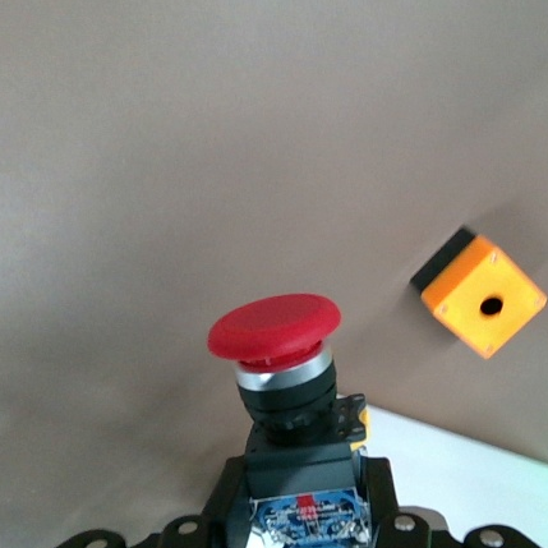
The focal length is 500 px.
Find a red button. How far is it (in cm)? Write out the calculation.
Pixel: (270, 334)
Edge pixels: (214, 353), (339, 312)
Apparent span = sqrt((339 - 214)^2 + (353 - 312)^2) = 132 px
Physical span: about 3.9 cm
Depth = focal length * physical span / apparent span = 500 * 3.9 / 132 = 14.8 cm
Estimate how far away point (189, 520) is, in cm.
11.8
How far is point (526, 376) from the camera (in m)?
0.545
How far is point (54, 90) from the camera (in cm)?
33.7
